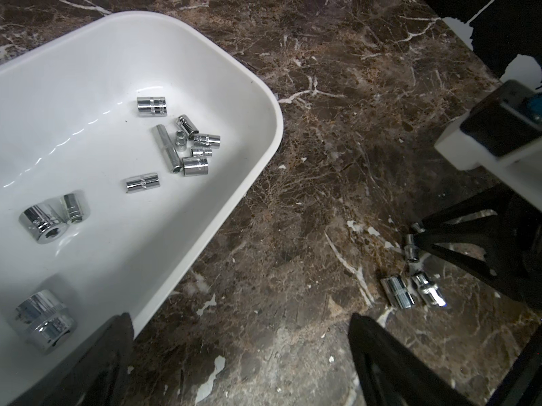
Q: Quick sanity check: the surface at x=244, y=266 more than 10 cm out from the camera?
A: yes
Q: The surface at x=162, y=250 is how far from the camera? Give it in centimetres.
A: around 17.1 cm
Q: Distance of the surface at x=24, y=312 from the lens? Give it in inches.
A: around 4.6 in
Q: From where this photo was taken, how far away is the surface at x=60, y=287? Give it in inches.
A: around 5.6 in
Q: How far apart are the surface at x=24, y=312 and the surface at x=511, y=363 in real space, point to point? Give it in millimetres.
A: around 397 mm
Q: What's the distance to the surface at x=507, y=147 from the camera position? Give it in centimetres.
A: around 15.4 cm
